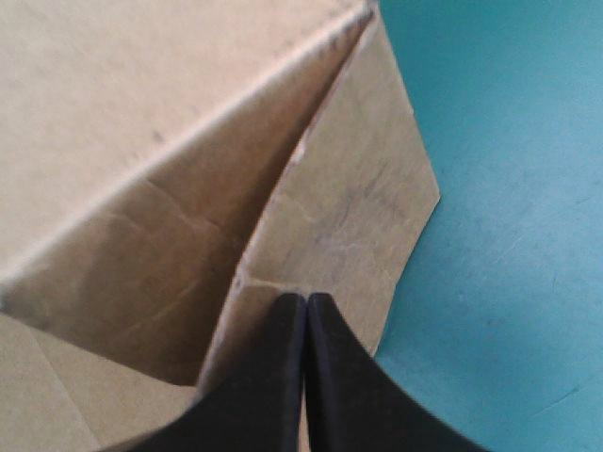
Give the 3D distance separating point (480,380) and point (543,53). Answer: Best guess: 18.6cm.
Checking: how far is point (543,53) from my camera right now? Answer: Around 26.8cm.
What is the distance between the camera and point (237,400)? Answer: Roughly 7.2cm from the viewpoint.
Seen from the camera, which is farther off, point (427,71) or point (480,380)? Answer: Point (427,71) is more distant.
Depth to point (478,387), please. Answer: Around 24.8cm.
